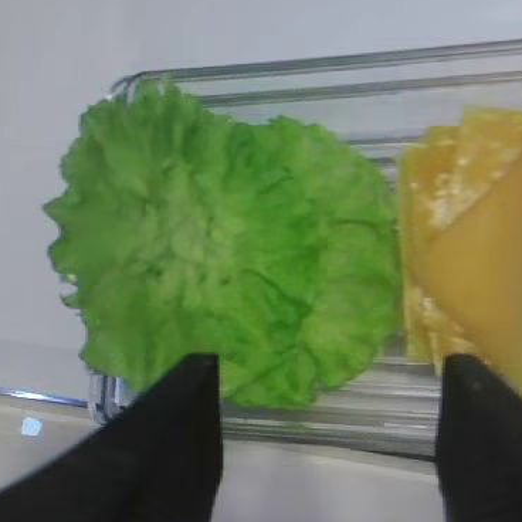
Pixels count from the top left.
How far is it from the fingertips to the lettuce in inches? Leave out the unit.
5.8

